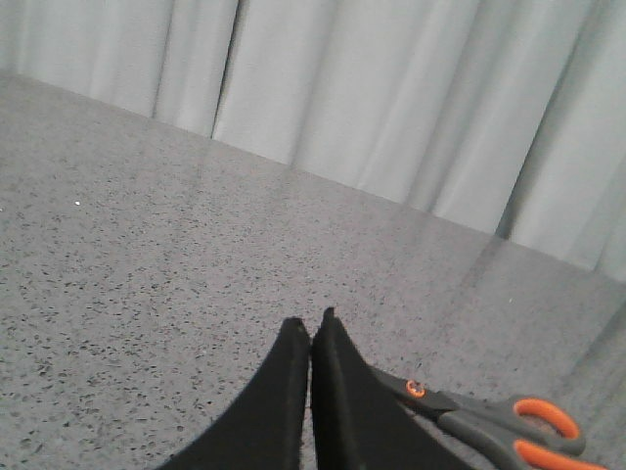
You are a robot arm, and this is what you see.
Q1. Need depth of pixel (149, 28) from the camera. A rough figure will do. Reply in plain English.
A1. Seen from the camera, pixel (149, 28) lies at a depth of 544 millimetres.

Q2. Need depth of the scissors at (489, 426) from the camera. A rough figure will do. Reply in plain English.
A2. Seen from the camera, the scissors at (489, 426) lie at a depth of 261 millimetres.

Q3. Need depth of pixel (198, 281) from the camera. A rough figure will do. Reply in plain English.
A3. Seen from the camera, pixel (198, 281) lies at a depth of 301 millimetres.

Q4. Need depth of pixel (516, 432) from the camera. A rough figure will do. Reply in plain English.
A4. Seen from the camera, pixel (516, 432) lies at a depth of 269 millimetres.

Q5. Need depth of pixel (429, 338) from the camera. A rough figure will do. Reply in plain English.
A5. Seen from the camera, pixel (429, 338) lies at a depth of 341 millimetres.

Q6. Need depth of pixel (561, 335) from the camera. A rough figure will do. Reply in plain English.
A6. Seen from the camera, pixel (561, 335) lies at a depth of 429 millimetres.

